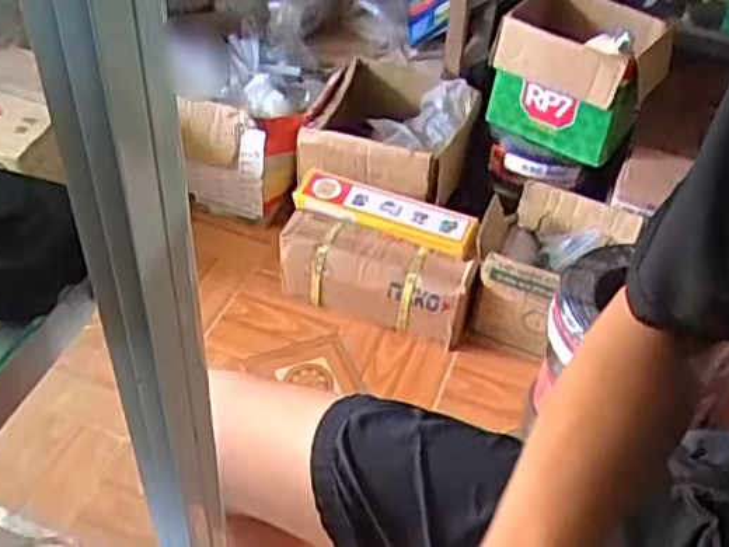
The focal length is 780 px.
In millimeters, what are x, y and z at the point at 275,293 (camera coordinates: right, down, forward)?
(-153, 35, 1338)

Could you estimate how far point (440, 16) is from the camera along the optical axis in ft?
4.181

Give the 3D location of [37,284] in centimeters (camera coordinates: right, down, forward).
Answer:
(-10.4, 0.3, 24.9)

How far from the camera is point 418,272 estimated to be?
121.4 centimetres

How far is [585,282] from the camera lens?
37.58 inches

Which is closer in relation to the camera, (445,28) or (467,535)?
(467,535)

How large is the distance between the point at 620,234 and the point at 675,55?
0.937ft

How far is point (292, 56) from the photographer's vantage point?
1297mm

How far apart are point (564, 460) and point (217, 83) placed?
127.4cm

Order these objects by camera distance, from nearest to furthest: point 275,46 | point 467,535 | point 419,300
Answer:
point 467,535, point 419,300, point 275,46

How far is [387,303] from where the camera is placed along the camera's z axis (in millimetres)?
1231

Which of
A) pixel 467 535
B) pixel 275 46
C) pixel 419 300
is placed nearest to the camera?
pixel 467 535

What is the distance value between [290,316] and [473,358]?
1.022 feet

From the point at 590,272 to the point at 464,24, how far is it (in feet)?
1.632

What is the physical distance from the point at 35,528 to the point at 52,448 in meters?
0.115

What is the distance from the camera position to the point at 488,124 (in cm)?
125.1

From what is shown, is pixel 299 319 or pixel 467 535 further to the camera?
pixel 299 319

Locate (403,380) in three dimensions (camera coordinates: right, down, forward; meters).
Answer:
(0.062, 0.171, 1.241)

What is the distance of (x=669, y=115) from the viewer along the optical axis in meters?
1.247

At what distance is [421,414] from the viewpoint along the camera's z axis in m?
0.567

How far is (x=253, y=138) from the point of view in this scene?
1287mm

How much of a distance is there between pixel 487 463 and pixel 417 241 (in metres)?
0.706
